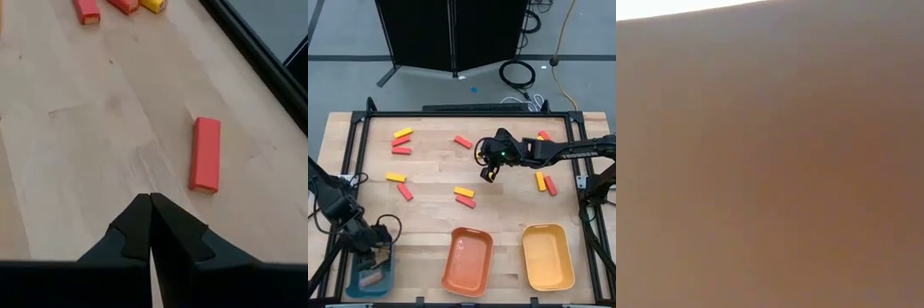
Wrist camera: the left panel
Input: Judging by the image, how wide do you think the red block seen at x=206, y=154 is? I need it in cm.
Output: 2.6 cm
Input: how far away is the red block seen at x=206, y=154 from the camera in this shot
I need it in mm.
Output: 256 mm
